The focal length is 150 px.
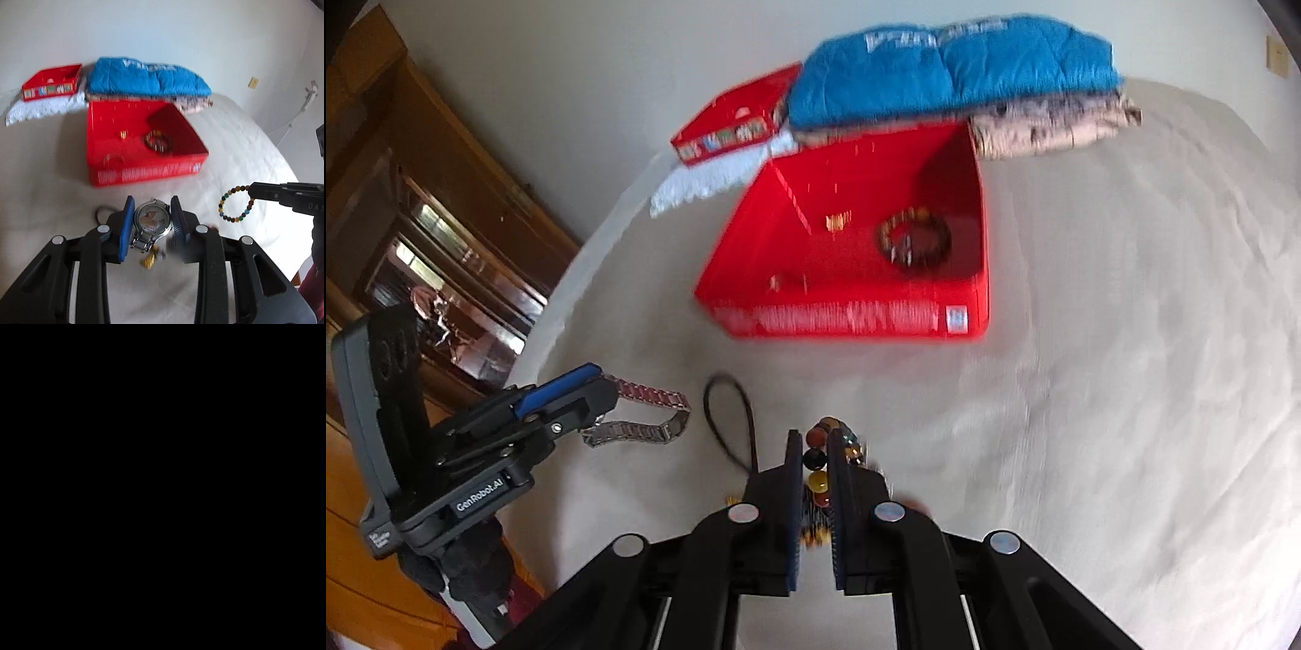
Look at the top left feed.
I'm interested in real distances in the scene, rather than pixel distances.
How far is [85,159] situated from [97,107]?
160mm

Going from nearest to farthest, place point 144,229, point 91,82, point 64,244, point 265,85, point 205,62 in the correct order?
point 64,244
point 144,229
point 91,82
point 205,62
point 265,85

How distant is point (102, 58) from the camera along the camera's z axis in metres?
0.492

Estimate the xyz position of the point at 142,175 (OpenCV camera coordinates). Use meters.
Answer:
(-0.038, 0.025, 0.291)

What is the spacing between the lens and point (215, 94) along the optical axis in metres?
0.874

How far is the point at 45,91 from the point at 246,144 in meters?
0.784

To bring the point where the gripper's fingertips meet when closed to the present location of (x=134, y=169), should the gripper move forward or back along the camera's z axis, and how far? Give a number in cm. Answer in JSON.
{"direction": "forward", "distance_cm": 14.0}

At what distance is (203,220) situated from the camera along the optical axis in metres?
0.289

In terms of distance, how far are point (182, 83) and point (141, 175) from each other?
0.408m

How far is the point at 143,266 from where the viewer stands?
0.206 meters

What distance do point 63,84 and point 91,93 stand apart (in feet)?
0.375

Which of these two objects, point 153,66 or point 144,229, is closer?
point 144,229

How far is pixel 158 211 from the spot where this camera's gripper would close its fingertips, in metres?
0.013

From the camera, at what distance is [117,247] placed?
0.067 meters

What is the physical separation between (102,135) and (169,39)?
617 mm

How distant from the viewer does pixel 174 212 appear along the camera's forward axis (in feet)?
0.345

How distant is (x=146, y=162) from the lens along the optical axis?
10.54 inches

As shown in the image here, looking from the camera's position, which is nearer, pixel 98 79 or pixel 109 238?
pixel 109 238

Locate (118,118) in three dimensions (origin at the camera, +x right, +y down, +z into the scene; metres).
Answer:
(-0.129, -0.131, 0.434)

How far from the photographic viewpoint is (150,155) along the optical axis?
373mm

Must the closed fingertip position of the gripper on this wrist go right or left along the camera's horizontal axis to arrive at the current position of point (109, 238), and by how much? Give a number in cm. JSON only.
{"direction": "left", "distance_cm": 2.0}

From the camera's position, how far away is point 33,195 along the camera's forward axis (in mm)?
221

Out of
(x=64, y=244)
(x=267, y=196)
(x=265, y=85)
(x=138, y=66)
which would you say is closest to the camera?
(x=64, y=244)

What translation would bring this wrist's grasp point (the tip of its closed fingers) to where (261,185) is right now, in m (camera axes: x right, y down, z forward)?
(0.131, -0.008, 0.028)

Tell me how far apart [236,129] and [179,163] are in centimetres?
44.2

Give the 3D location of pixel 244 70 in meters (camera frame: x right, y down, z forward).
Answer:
(0.584, -0.632, 0.814)

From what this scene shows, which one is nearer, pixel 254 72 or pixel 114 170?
pixel 114 170
